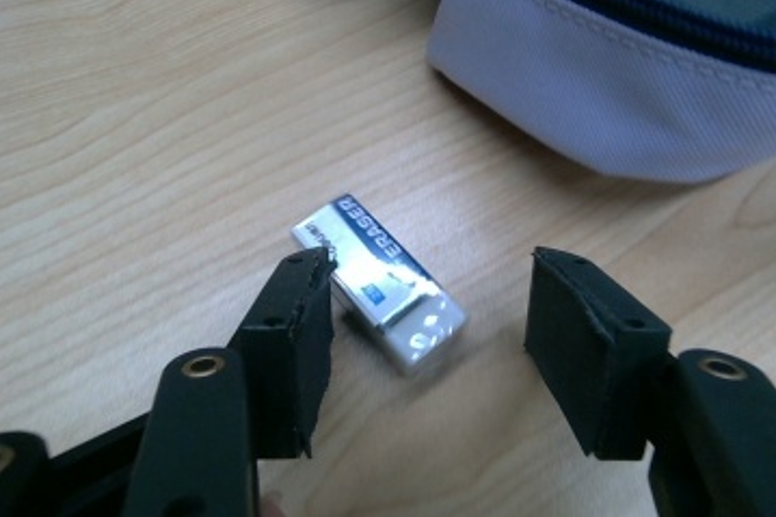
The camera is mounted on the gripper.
the eraser end-to-end length: 3.9 centimeters
the eraser real width: 1.9 centimeters
the eraser depth: 10.4 centimeters
